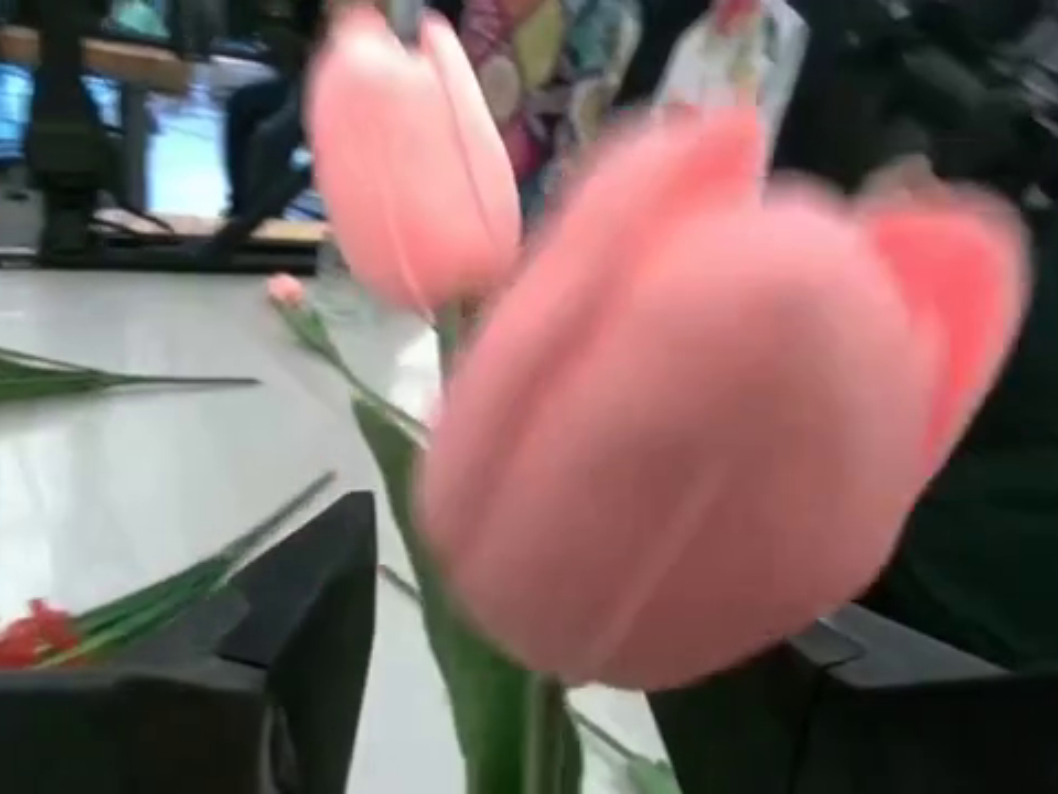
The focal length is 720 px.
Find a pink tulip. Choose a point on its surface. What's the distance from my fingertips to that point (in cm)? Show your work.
Where the fingertips would meet: pixel (494, 528), depth ≈ 11.0 cm
Pink tulip: pixel (413, 177), depth ≈ 10.9 cm
Forward = object depth − fingertip depth = 10.9 − 11.0 = -0.1 cm
Right of the fingertips ≈ -1.2 cm
Down from the fingertips ≈ -5.3 cm
Distance = √(forward² + right² + down²) = √((-0.1)² + (-1.2)² + (-5.3)²) = 5.4 cm
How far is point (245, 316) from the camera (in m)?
0.71
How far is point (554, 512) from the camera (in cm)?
6.0
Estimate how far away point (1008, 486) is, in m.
0.72
